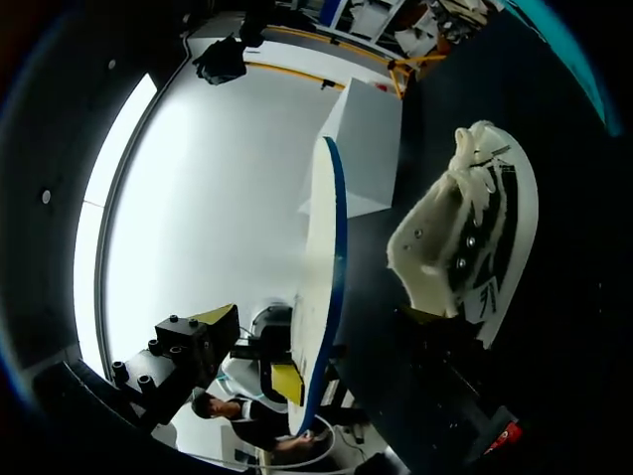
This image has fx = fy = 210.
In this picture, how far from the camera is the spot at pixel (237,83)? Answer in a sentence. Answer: The distance from the camera to the spot at pixel (237,83) is 1485 mm.
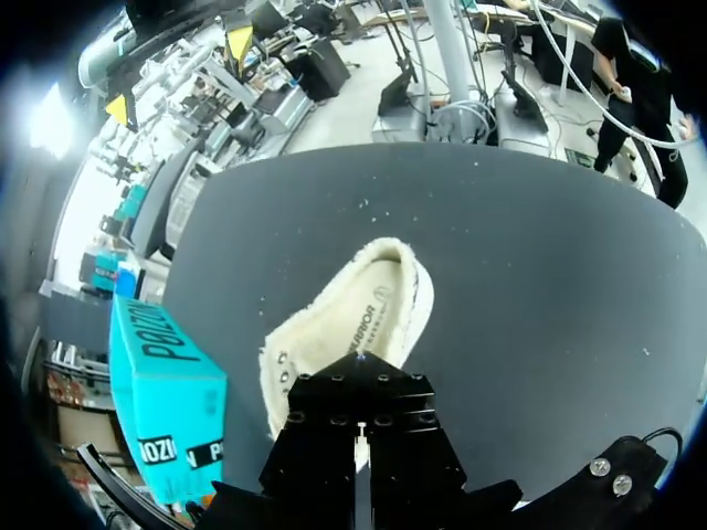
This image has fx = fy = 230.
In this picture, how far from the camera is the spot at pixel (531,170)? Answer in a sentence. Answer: The distance from the camera to the spot at pixel (531,170) is 193 mm.
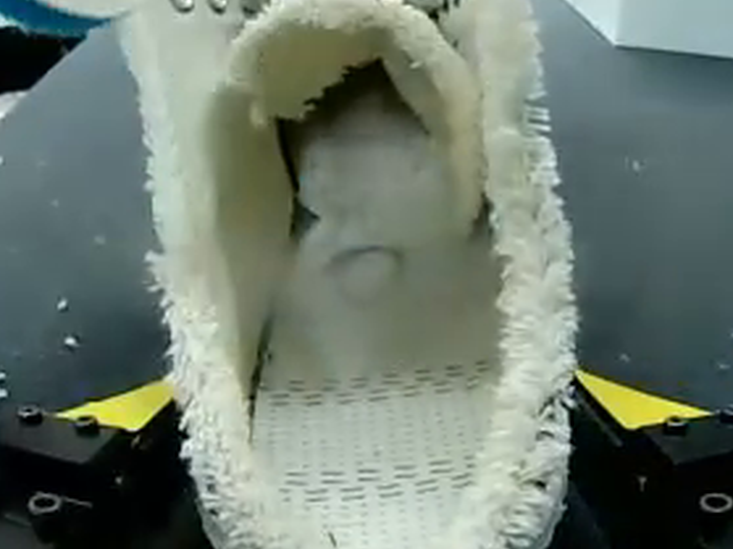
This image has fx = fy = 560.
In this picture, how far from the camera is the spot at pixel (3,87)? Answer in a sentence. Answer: The distance from the camera to the spot at pixel (3,87) is 1135 mm.
